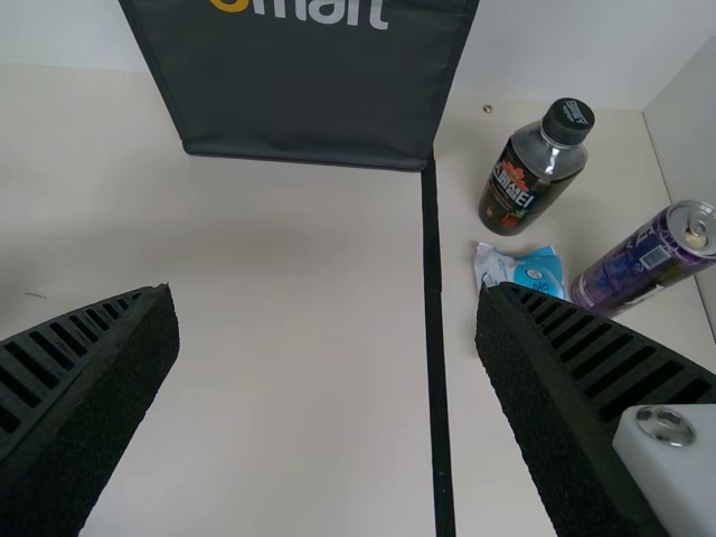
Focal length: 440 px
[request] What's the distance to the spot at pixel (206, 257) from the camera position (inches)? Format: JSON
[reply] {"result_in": 18.3}
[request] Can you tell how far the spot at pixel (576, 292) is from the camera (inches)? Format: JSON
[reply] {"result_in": 18.7}
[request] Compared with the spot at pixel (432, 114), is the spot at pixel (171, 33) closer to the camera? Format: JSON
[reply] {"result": true}
